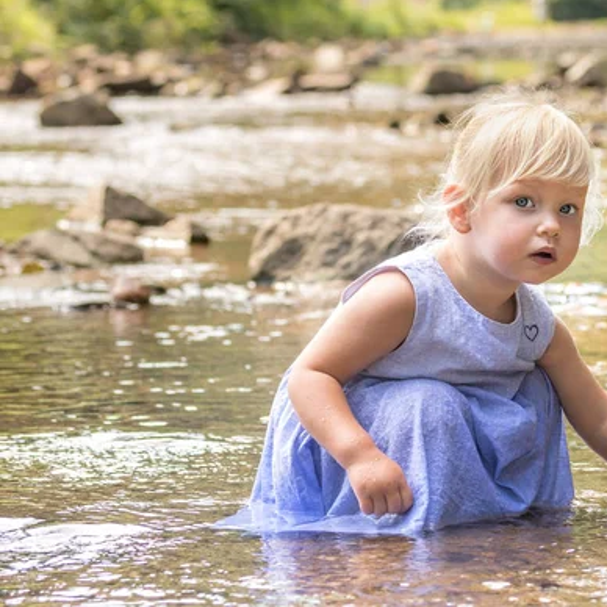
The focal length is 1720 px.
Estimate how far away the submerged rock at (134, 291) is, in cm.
679.5
